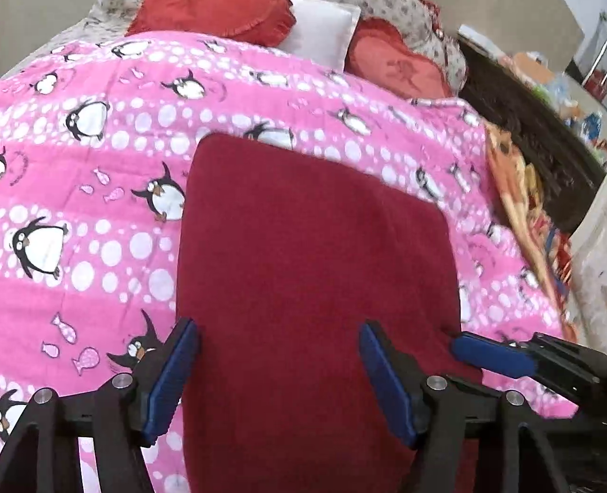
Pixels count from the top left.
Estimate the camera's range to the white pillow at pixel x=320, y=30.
63.5 cm
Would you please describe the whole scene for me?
A dark red cloth is spread over a bed covered with a pink bedspread printed with penguins, fish and white dots. Red and white pillows lie at the far end, and a dark piece of furniture with assorted items on it stands to the right. Black gripper jaws with blue pads reach in from the bottom of the view.
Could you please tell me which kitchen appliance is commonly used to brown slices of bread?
A toaster
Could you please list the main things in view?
Dark red cloth, printed bedspread, pillows, gripper jaws
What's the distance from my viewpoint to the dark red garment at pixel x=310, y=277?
15.6 cm
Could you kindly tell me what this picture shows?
It shows black grippers with blue pads near a dark red cloth lying on a pink penguin-print bedspread.
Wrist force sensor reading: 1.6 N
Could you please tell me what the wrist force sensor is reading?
The wrist force sensor is reading 1.6 N.
